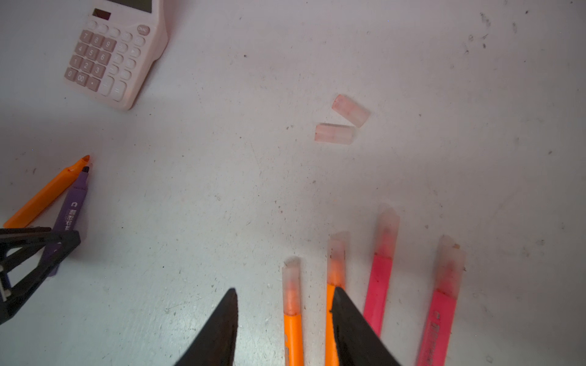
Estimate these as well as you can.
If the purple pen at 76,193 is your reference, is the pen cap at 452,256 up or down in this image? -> down
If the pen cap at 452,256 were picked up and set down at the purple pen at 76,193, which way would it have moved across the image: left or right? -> left
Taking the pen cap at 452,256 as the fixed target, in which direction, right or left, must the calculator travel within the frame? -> right
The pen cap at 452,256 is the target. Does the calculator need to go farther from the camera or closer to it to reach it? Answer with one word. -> closer
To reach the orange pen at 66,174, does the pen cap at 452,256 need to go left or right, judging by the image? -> left
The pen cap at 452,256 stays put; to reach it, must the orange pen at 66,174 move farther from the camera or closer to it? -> closer
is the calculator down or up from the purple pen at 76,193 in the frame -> up
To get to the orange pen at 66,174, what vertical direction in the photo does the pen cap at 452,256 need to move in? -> up
